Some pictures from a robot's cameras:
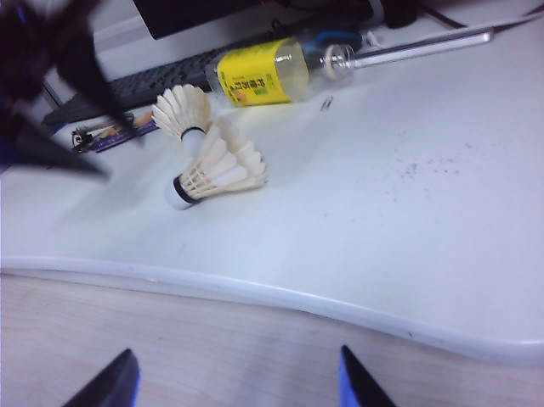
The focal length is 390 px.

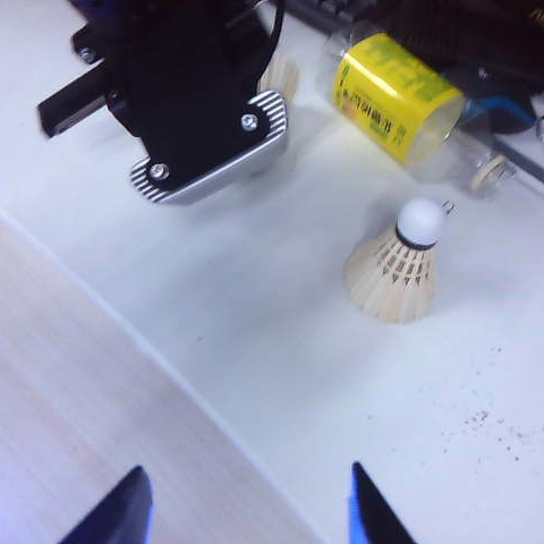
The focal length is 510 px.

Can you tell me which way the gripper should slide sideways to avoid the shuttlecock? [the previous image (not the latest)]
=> Right.
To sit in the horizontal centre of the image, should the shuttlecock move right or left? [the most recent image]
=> Left.
